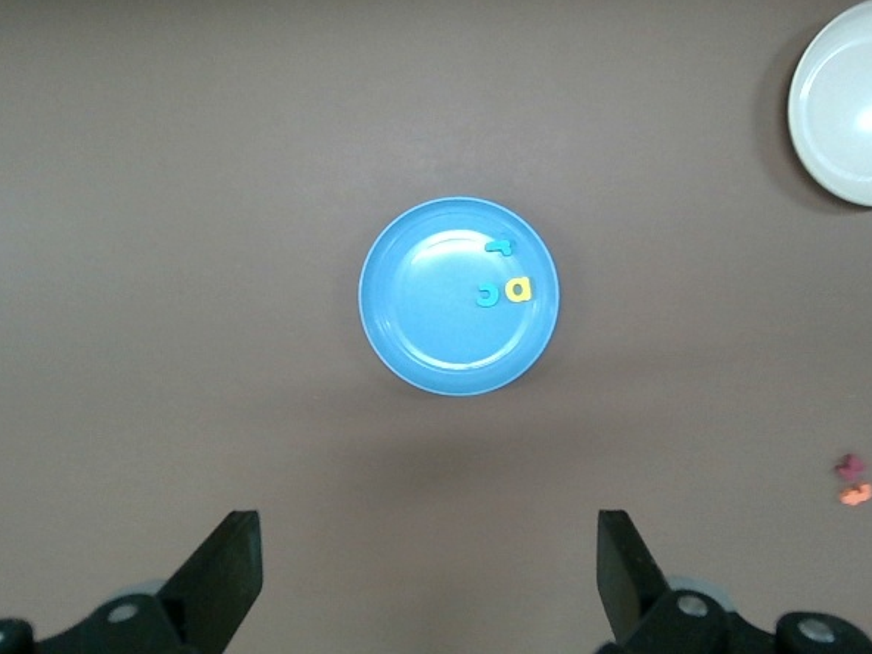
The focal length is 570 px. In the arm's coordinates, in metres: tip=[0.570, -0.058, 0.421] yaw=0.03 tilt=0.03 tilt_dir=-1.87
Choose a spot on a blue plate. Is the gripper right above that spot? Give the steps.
Blue plate: pixel (457, 292)
Where the gripper would land: (462, 317)
Gap right in the image ~ -0.005 m
Gap up in the image ~ 0.027 m
Image right, in the arm's axes = (cos(yaw), sin(yaw)) = (cos(0.03), sin(0.03)) = (1.000, 0.030)
Image up, in the arm's axes = (-sin(yaw), cos(yaw)) = (-0.030, 1.000)
Move = gap right * image right + gap up * image up = -0.005 * (1.000, 0.030) + 0.027 * (-0.030, 1.000) = (-0.006, 0.027) m
New position = tip + move = (0.570, -0.058) + (-0.006, 0.027) = (0.564, -0.031) m
Distance to move = sqrt((-0.006)**2 + 0.027**2) = 0.028 m
Lined up (within 0.02 m)? 0.028 >= 0.02, so no
